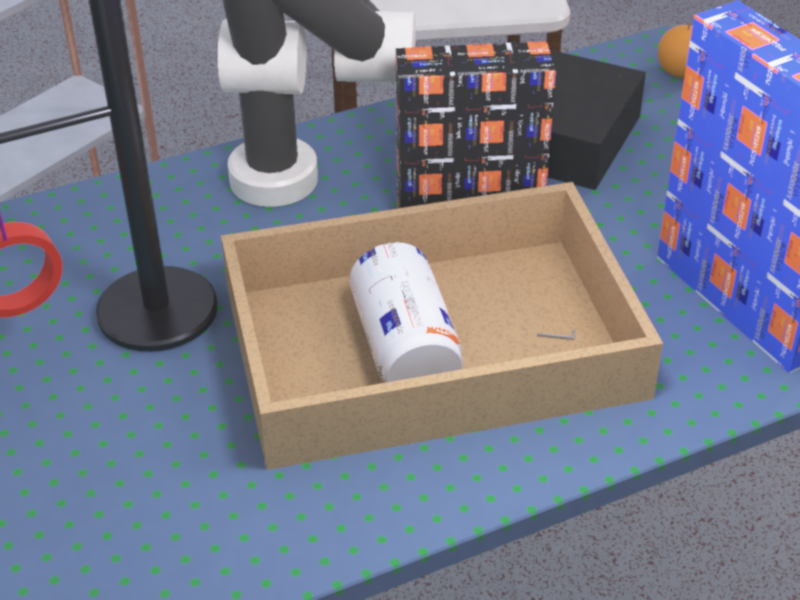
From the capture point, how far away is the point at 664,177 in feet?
5.181

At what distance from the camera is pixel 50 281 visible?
1.314 metres

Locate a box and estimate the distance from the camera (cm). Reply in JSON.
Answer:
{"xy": [472, 120], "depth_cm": 140.1}

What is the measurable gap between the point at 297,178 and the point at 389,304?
295 millimetres

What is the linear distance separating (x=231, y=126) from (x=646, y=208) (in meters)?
1.620

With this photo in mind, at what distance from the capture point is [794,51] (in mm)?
1220

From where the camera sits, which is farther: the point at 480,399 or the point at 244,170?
the point at 244,170

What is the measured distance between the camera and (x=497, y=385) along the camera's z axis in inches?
48.94

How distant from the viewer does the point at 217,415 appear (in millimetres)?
1297

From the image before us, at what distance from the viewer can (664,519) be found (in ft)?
7.049

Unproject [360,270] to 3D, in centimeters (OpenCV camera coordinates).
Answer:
(-4.0, -3.0, 134.8)

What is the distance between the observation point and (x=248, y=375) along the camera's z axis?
129.4 centimetres

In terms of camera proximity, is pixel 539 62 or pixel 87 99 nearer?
pixel 539 62

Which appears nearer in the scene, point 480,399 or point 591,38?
point 480,399

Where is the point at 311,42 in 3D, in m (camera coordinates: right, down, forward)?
(-0.214, -0.623, 3.256)

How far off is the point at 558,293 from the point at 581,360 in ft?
0.607

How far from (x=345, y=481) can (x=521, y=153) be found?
0.420 m

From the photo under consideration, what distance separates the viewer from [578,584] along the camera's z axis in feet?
6.744
